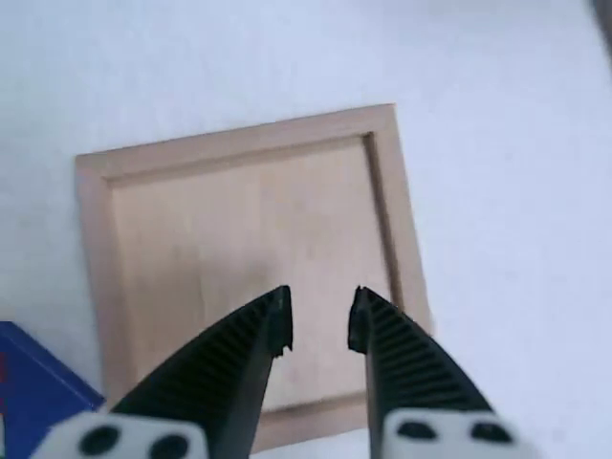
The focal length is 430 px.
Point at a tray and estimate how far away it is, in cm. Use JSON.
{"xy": [240, 146], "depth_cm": 18.7}
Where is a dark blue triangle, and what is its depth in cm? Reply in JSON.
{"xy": [37, 382], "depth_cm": 17.7}
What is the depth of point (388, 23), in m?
0.196
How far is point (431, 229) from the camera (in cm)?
19.6
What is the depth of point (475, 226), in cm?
19.4
